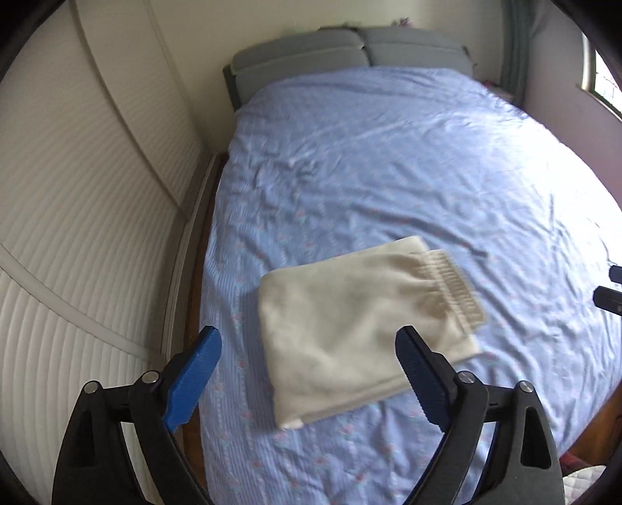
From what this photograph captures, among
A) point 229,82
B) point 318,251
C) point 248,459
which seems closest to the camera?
point 248,459

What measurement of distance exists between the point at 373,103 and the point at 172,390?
1.120 metres

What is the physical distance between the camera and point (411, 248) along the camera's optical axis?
35.9 centimetres

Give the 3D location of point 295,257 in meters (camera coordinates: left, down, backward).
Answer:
(0.023, -0.011, -0.452)

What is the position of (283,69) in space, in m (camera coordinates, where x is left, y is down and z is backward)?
(0.150, -1.231, -1.137)

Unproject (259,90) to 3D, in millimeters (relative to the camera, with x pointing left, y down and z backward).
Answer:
(304, -1096, -1194)

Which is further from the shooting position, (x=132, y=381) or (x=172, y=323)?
(x=172, y=323)

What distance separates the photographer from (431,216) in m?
0.435

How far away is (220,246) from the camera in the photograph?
0.531 metres

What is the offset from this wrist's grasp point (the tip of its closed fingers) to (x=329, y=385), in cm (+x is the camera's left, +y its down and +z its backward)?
(-2.7, 12.0, -14.3)

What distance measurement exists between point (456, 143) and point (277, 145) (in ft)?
1.975

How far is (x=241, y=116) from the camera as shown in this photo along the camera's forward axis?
1133mm

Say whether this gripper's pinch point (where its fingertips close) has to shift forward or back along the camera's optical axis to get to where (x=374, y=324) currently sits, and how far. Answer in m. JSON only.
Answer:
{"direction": "forward", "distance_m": 0.182}

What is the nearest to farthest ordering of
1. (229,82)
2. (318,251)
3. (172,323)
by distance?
(318,251) < (172,323) < (229,82)

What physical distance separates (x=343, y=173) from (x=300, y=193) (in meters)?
0.124

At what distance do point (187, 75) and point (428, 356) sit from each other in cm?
213.4

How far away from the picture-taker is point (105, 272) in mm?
648

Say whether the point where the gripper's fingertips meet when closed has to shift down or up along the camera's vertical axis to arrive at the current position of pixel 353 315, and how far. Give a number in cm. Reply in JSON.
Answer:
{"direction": "down", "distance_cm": 3.9}

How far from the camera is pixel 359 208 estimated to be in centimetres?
48.2

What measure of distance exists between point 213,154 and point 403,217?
1956 mm

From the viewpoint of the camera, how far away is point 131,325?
0.726m

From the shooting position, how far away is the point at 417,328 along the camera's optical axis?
0.286 metres

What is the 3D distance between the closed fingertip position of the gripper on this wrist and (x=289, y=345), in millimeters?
206

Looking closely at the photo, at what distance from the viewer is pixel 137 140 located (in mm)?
871

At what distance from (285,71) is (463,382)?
167.0 centimetres

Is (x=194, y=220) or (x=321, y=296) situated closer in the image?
(x=321, y=296)
